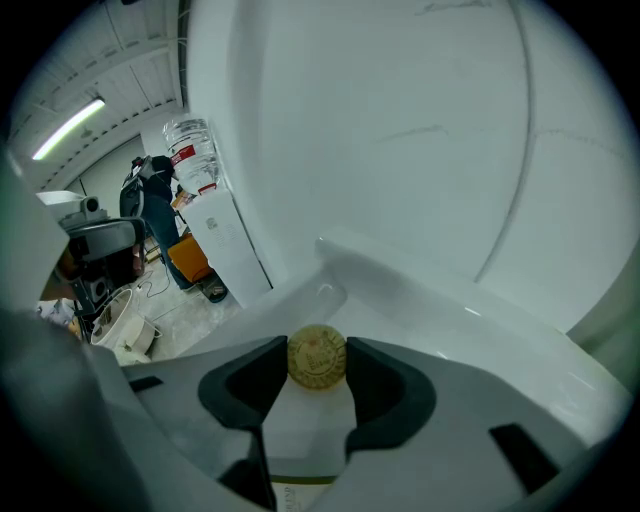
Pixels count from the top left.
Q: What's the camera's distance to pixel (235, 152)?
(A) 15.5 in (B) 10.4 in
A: (A) 15.5 in
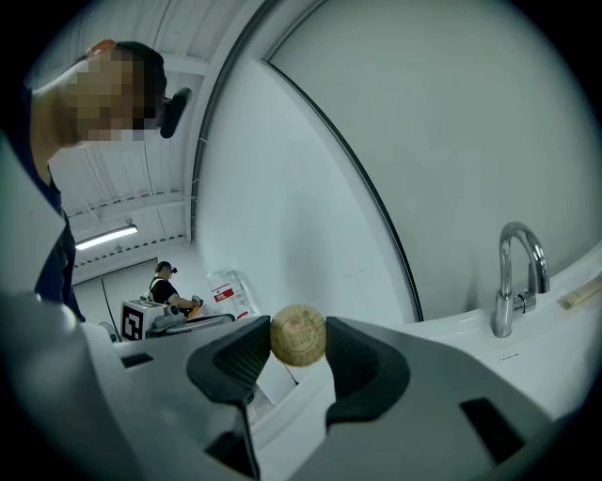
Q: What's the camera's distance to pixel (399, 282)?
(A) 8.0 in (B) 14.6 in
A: (B) 14.6 in
